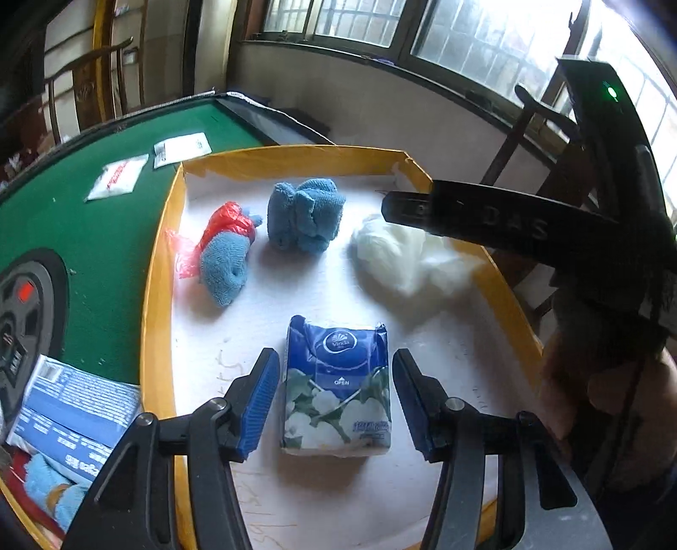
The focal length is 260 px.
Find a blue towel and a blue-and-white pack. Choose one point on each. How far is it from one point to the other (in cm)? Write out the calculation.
Blue towel: pixel (304, 216), depth: about 15.2 cm
Blue-and-white pack: pixel (337, 377), depth: about 11.6 cm
Offset across the image: about 8.6 cm
Depth offset = 15.2 - 11.6 = 3.6 cm
Total distance = sqrt(offset across the image^2 + depth offset^2) = sqrt(8.6^2 + 3.6^2) = 9.3 cm
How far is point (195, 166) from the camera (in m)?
0.18
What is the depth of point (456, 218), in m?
0.10
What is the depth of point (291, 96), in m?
1.20
